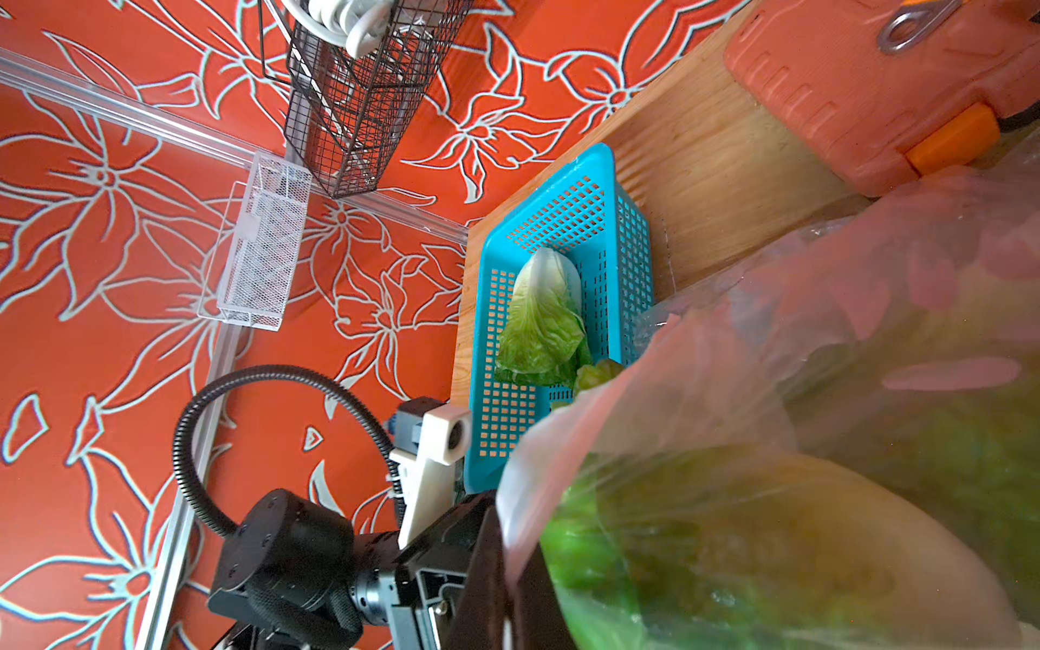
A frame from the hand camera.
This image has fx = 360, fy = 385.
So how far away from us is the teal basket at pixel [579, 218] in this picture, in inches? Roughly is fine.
18in
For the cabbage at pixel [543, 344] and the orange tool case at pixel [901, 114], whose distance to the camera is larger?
the cabbage
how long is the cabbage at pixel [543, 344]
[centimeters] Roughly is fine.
16cm
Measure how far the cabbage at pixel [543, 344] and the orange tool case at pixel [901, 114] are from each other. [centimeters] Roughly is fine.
32cm
